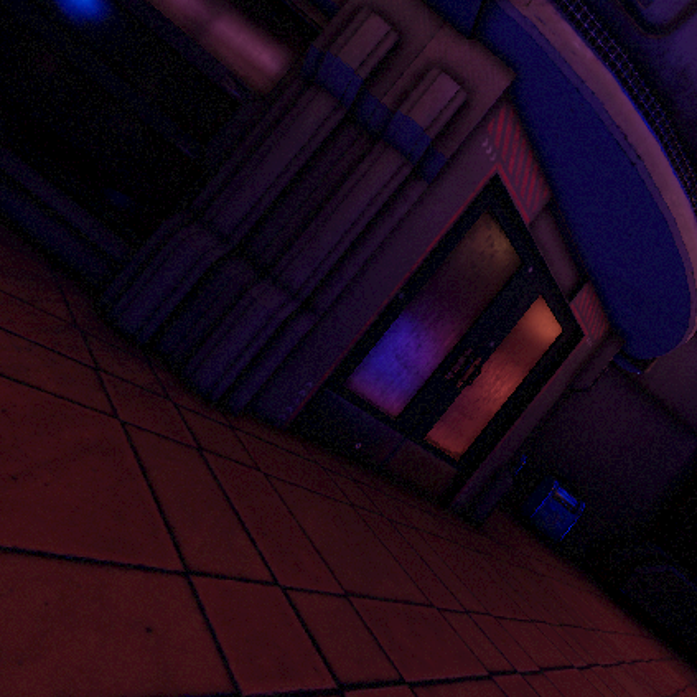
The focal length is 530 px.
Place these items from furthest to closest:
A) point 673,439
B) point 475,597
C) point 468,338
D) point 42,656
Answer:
point 673,439
point 468,338
point 475,597
point 42,656

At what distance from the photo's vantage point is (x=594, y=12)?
314cm

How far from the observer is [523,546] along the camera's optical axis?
307 inches

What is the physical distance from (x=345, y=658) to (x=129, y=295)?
98.6 inches

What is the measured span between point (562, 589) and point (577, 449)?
5538 mm

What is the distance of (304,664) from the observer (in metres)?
1.72

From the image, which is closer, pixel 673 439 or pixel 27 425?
pixel 27 425

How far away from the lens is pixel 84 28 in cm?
401

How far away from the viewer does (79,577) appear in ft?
4.69

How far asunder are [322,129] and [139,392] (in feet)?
6.73

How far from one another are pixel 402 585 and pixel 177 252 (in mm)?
2406

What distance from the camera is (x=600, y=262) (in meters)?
4.91

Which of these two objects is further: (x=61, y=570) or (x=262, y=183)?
(x=262, y=183)

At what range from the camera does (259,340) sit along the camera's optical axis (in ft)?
11.2

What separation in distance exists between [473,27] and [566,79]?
0.68 metres

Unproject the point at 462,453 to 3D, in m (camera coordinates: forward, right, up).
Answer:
(5.89, 1.32, -1.19)

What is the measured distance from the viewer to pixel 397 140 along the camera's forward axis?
3.46 meters

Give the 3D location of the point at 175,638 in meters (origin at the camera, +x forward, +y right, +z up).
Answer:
(1.46, -0.45, -0.77)

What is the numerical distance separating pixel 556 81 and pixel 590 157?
0.66m

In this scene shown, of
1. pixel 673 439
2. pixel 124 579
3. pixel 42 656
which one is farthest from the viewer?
pixel 673 439

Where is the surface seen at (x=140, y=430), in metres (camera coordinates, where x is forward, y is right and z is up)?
(2.41, -0.89, -0.36)

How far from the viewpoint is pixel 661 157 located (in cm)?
333
